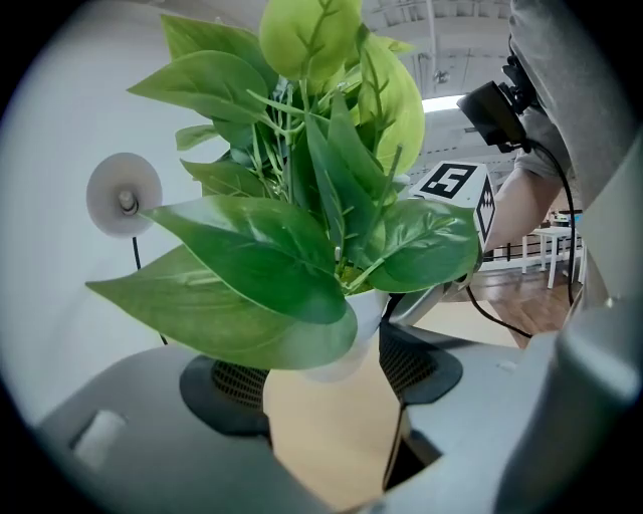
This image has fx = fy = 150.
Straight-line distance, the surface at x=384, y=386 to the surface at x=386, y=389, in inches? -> 0.3 inches
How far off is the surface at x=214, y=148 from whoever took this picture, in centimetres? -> 53.8 centimetres
